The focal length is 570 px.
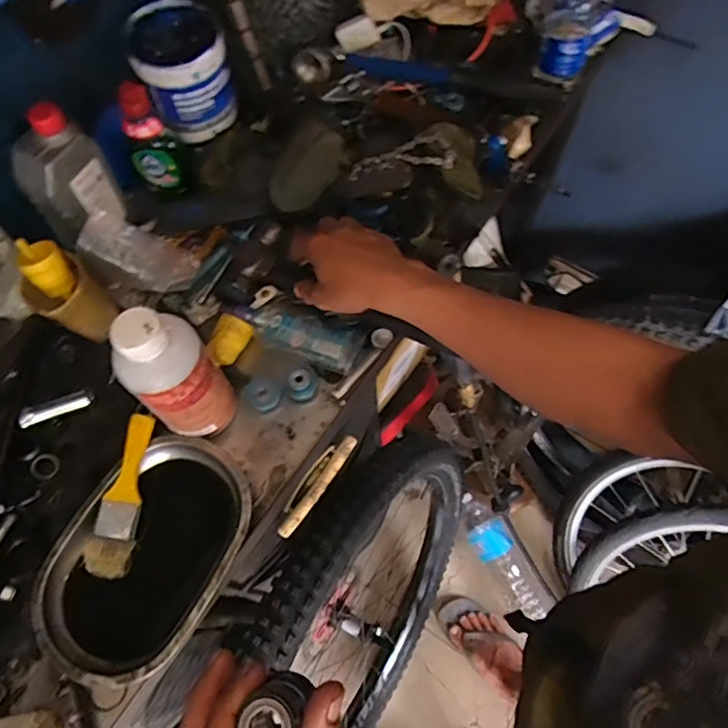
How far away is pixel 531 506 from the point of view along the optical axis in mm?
1362

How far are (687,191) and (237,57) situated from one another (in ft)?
2.590

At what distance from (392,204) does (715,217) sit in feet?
2.255

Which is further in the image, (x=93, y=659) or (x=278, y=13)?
(x=278, y=13)

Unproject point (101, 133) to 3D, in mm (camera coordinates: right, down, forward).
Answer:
(-310, -272, 663)

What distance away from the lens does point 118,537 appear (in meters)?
0.540

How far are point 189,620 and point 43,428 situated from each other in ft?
0.855

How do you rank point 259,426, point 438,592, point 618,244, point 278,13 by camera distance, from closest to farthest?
point 259,426
point 278,13
point 618,244
point 438,592

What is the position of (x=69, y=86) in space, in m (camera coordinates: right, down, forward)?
(-0.324, -0.305, 0.617)

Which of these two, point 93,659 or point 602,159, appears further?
point 602,159

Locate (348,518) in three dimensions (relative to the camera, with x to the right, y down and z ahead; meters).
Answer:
(-0.021, 0.203, 0.748)

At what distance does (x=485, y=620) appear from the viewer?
1279 millimetres

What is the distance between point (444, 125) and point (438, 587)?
3.352 ft

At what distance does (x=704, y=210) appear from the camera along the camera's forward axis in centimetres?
100.3

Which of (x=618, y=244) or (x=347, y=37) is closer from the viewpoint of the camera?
(x=347, y=37)

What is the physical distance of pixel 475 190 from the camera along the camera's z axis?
0.666 metres

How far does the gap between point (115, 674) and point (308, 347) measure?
1.128ft

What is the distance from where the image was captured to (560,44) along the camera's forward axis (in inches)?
28.17

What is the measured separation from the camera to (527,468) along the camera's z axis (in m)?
1.337

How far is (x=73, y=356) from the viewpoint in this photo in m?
0.640

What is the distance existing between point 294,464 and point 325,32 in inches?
22.57

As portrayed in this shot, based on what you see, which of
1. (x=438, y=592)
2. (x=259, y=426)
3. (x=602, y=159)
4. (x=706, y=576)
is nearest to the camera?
(x=706, y=576)

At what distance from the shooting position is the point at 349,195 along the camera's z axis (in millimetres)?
688
